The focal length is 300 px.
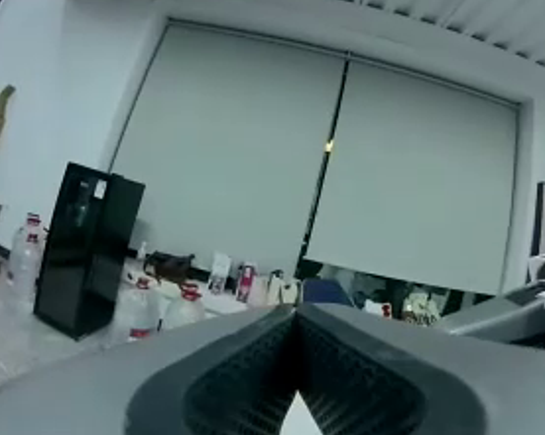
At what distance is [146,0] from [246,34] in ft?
3.447

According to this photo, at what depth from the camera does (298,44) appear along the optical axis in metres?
2.362

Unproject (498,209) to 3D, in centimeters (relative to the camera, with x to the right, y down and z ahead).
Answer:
(205.5, 0.0, 231.1)

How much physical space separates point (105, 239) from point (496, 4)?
322.6 cm

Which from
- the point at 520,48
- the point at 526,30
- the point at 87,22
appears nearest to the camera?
the point at 526,30

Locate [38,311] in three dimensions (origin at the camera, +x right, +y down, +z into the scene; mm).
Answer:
(-1534, 677, 1712)

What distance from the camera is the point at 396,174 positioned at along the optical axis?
2.361 m

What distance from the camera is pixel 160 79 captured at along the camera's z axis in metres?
2.427

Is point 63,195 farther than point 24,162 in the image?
No

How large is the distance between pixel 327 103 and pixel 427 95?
0.953 m

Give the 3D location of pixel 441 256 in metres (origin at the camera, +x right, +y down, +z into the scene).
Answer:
(1.434, 0.378, 2.351)

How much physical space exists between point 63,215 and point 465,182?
121.96 inches

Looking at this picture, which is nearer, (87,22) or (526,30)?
(526,30)

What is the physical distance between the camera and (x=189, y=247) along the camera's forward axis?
7.950 feet

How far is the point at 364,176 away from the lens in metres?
2.374

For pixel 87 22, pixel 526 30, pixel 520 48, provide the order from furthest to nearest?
pixel 87 22, pixel 520 48, pixel 526 30

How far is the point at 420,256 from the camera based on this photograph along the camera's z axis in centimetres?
236.4

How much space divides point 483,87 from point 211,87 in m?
2.524

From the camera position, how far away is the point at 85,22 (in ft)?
7.447

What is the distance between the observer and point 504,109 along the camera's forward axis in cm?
228.5

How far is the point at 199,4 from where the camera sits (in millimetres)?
2149

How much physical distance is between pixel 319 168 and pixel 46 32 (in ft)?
10.231
